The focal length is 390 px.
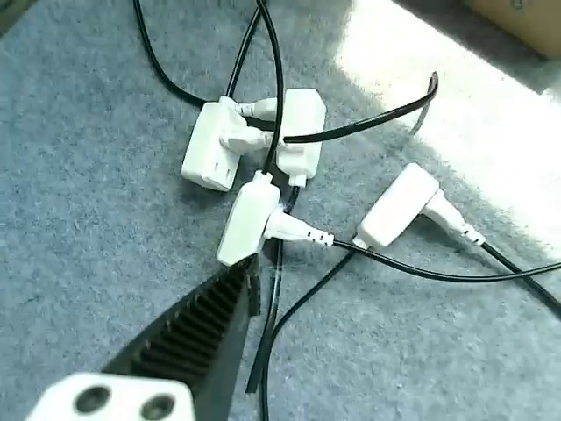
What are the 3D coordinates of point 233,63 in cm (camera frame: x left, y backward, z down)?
(3.2, -26.6, -9.9)

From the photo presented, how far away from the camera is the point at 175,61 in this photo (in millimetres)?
271

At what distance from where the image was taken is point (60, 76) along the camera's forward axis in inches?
11.02

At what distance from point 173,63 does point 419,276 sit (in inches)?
8.37

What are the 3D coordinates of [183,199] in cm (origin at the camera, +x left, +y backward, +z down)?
(6.4, -26.0, -0.8)

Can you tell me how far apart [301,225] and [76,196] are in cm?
15.7

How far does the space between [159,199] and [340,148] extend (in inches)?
4.82

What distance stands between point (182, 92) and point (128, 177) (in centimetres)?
6.8

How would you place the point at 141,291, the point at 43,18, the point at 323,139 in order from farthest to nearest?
the point at 43,18 > the point at 141,291 > the point at 323,139

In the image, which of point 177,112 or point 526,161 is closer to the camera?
point 526,161

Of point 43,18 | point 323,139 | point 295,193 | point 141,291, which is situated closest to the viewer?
point 323,139

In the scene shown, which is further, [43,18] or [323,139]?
[43,18]

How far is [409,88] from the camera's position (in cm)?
25.1

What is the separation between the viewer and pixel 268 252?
9.76 inches

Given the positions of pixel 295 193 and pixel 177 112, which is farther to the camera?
pixel 177 112

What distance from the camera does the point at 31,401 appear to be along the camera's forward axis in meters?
0.255

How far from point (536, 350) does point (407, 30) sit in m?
0.208

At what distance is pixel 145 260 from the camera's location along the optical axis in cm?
25.8

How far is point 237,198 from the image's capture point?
0.710 ft

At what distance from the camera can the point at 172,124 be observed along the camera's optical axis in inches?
10.49

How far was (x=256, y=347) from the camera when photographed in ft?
0.803

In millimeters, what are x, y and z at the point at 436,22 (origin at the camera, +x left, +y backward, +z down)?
(-100, -255, -121)

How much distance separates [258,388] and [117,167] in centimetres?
17.0
